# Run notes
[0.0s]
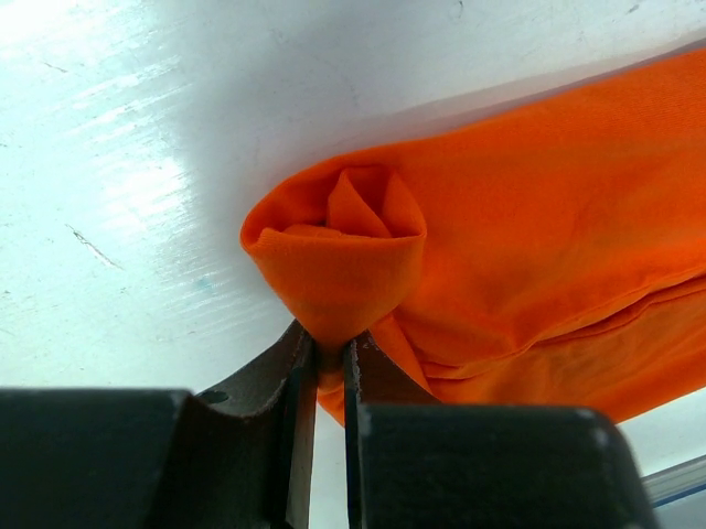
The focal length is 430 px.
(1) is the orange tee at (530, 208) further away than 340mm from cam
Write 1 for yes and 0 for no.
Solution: 0
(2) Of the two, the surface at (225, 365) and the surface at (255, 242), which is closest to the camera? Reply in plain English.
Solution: Looks like the surface at (255, 242).
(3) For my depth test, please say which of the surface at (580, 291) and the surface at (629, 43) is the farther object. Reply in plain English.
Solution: The surface at (580, 291) is deeper.
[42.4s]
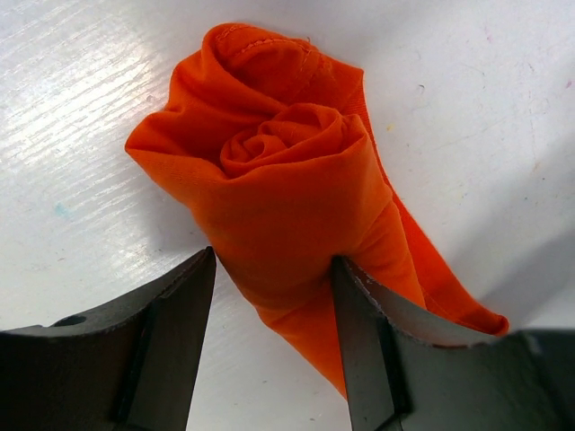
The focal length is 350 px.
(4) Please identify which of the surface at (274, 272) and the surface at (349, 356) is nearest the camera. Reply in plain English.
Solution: The surface at (349, 356).
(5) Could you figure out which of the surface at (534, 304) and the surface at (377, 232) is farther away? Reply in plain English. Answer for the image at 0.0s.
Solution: The surface at (534, 304) sits farther back.
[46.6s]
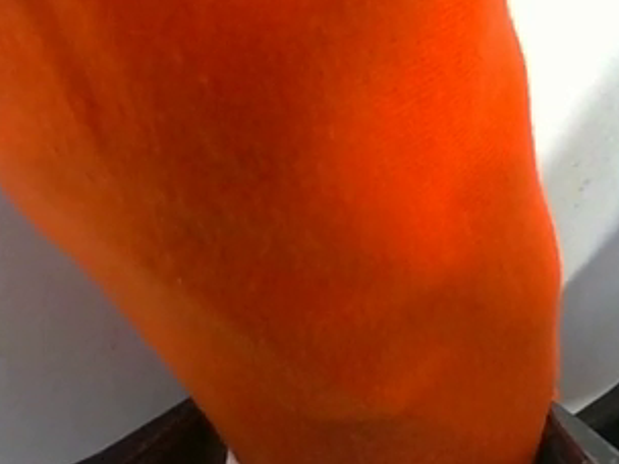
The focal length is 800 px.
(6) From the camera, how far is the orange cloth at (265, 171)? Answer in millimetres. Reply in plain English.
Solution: 93mm from the camera.
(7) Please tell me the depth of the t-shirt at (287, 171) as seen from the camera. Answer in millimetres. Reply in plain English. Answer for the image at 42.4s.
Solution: Roughly 120mm.
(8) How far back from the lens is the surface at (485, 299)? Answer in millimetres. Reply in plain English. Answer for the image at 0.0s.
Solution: Its depth is about 161mm.
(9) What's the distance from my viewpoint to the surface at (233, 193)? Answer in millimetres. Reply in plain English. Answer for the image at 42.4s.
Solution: Depth: 120mm.
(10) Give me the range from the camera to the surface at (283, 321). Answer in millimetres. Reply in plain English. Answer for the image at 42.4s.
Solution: Estimated at 152mm.
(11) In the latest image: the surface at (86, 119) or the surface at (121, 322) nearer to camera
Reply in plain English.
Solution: Going with the surface at (86, 119).
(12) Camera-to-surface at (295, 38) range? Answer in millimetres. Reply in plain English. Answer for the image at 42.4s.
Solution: Approximately 134mm.
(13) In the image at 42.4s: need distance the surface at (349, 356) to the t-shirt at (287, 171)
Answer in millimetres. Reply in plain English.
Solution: About 63mm.
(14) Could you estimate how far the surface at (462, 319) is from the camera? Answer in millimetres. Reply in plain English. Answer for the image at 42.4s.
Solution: Roughly 210mm.
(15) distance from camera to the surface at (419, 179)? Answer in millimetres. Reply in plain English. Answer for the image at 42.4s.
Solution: It's 173mm away.
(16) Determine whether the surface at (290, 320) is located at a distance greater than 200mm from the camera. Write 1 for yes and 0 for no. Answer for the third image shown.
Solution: 0
